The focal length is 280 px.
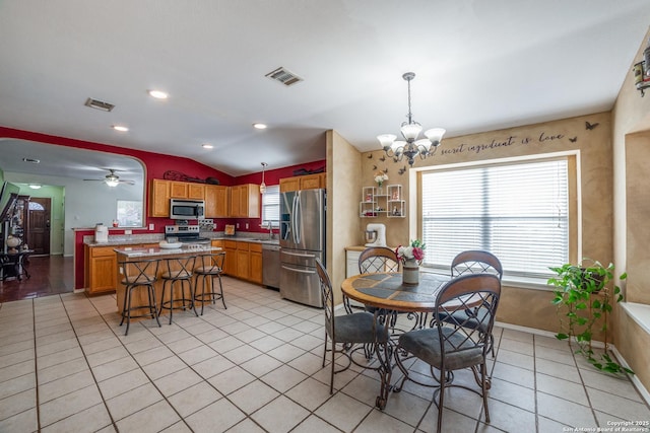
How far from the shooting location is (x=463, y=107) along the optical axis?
3.15 m

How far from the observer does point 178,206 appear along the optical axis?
19.2 feet

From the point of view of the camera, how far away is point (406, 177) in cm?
427

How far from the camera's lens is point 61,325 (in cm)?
345

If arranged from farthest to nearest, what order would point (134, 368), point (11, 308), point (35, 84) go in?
point (11, 308) → point (35, 84) → point (134, 368)

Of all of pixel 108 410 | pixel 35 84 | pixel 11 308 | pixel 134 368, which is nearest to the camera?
pixel 108 410

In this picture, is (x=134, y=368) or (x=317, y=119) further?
(x=317, y=119)

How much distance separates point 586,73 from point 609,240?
1.73 m

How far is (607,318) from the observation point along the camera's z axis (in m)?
2.85

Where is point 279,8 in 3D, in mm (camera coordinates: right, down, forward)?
(-315, -1450, 1926)

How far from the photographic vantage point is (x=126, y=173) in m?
8.39

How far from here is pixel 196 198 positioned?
6.26m

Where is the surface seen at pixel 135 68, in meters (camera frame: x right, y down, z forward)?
(-1.83, -1.43, 2.67)

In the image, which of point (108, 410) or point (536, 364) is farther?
point (536, 364)

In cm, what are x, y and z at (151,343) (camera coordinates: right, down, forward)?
(-187, 137, 299)

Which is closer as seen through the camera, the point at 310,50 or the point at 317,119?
the point at 310,50

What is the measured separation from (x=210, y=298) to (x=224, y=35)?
3.60 metres

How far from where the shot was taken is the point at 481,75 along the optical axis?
2613mm

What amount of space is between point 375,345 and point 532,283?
228 centimetres

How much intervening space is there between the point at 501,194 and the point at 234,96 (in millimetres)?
3622

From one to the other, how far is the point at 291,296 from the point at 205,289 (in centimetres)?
137

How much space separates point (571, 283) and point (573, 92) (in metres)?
1.87

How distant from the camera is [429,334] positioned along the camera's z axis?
211 centimetres
